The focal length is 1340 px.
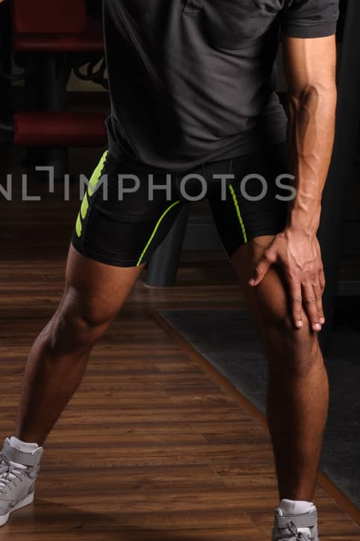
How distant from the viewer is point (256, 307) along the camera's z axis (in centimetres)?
221

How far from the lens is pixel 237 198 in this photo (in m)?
2.22

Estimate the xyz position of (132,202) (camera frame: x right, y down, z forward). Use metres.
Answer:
(-0.08, -0.11, 2.25)

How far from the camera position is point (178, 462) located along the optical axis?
2.89 meters

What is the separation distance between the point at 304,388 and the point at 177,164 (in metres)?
0.43

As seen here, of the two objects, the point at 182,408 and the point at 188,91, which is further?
the point at 182,408

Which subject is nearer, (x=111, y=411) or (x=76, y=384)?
(x=76, y=384)

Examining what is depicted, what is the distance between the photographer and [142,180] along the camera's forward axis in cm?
225

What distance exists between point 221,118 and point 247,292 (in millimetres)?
290

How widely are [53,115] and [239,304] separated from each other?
1842 millimetres

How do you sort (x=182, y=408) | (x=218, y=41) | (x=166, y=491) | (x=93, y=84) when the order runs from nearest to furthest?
(x=218, y=41) → (x=166, y=491) → (x=182, y=408) → (x=93, y=84)

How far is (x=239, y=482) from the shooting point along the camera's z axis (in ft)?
9.18

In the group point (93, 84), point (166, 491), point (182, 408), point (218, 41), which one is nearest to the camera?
point (218, 41)

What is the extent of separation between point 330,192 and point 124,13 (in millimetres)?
1479

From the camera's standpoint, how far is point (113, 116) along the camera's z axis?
2.32 metres

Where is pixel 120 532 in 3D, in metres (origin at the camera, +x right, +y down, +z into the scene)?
(-0.11, 0.48, 2.52)

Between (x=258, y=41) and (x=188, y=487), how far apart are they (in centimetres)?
101

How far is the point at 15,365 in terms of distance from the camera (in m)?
3.56

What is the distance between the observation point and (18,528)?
2.52m

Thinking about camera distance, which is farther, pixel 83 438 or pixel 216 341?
pixel 216 341

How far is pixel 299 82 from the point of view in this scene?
2.14m

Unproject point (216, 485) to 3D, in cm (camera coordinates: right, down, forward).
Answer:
(7, 44, 278)

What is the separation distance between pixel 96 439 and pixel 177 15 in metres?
1.20
